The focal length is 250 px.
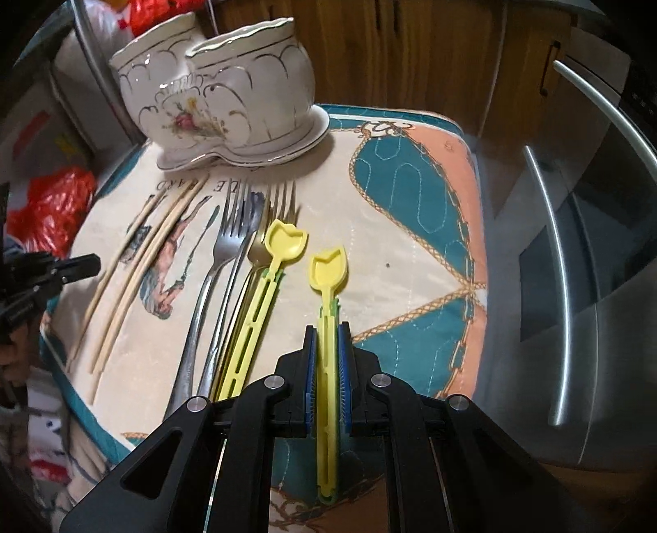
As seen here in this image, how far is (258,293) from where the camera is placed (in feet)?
0.460

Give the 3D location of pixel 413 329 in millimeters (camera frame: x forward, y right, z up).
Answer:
(123, 44, -30)

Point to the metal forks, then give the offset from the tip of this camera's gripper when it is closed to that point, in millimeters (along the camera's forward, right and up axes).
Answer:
(213, 267), offset (28, -78, 39)

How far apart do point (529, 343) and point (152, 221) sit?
558 mm

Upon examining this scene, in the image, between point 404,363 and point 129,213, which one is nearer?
point 404,363

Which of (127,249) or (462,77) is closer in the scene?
(127,249)

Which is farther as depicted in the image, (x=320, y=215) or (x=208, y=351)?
(x=320, y=215)

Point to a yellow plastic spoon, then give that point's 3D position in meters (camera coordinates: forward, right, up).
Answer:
(328, 271), at (0.145, 0.000, 0.000)

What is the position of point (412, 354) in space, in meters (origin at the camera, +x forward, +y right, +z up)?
(0.118, 0.042, -0.042)

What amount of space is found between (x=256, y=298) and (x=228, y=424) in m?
0.081

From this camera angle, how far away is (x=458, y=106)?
2.449ft

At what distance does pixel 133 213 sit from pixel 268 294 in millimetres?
194

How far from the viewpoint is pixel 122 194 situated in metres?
0.221

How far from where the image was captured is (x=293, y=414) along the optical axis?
0.226 ft

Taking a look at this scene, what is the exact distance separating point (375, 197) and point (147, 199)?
8.91 inches

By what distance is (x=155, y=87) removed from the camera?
0.118 metres

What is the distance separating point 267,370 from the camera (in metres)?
0.123

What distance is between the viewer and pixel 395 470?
1.85 inches

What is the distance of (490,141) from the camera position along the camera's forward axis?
693 millimetres
